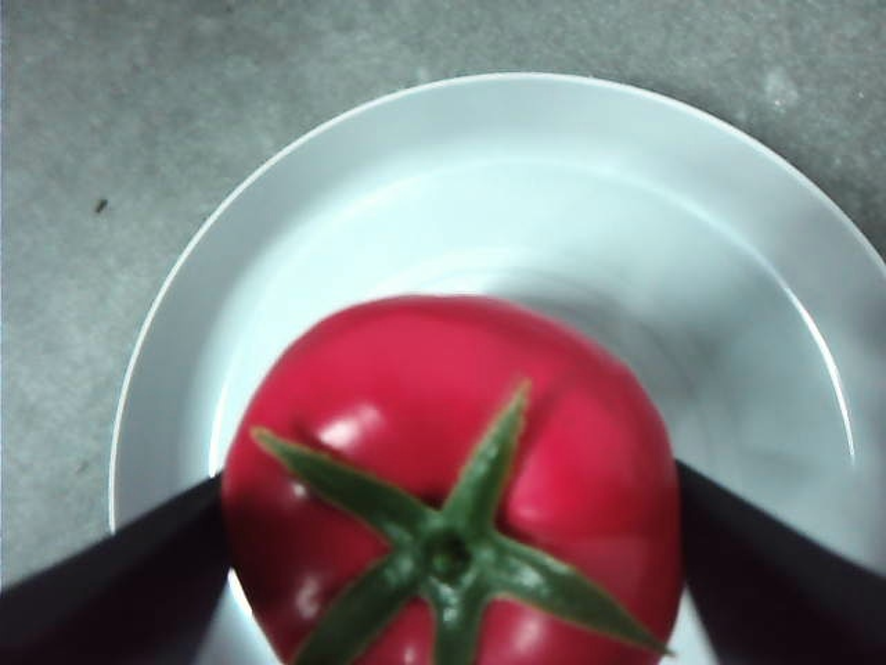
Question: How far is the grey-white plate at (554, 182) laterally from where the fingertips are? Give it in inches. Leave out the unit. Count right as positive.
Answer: +0.9

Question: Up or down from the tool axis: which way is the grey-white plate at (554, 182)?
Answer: up

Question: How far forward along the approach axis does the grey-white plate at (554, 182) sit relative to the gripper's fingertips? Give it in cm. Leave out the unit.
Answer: 5.3

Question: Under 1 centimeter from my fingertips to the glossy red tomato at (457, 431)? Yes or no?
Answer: no

